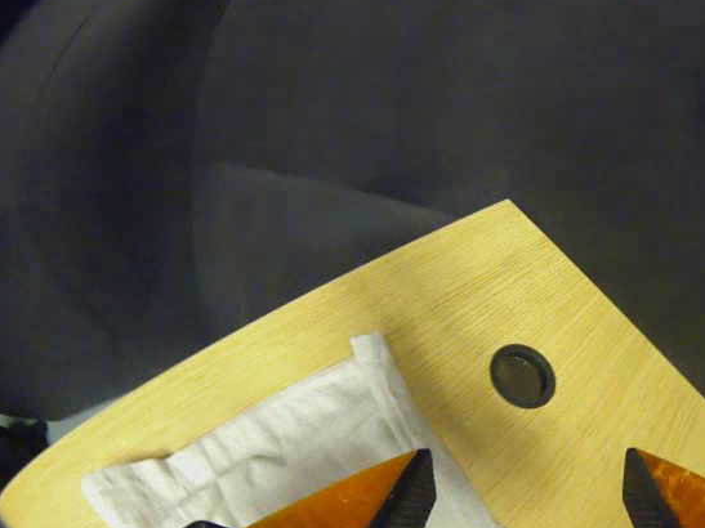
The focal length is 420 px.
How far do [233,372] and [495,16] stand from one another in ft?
1.209

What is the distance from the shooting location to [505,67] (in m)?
0.320

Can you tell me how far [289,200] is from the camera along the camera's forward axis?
19.89 inches

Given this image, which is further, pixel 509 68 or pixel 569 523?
pixel 509 68

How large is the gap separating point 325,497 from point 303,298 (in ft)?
0.690

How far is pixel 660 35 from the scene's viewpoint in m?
0.193

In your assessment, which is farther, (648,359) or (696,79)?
(648,359)

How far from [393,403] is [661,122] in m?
0.306

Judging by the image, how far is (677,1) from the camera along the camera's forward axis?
16.7 cm

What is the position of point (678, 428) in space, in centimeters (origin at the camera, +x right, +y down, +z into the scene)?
(29.4, 18.4, 27.0)

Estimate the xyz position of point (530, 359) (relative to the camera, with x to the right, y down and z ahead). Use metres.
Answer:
(0.143, 0.091, 0.308)

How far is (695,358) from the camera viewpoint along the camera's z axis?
284 millimetres

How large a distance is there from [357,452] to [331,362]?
0.237 feet

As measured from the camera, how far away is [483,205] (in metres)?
0.444

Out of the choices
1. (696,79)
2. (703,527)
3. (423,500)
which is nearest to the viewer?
(703,527)

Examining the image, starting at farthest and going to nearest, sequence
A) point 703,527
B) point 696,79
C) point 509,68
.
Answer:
1. point 509,68
2. point 696,79
3. point 703,527

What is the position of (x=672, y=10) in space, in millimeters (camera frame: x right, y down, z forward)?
(189, -217, 175)

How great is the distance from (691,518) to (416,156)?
0.421 meters

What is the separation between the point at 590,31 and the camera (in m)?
0.238

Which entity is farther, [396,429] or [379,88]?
[379,88]

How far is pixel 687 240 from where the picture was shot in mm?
246

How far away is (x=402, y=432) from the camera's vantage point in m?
0.255

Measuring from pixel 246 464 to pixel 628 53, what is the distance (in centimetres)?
41.4
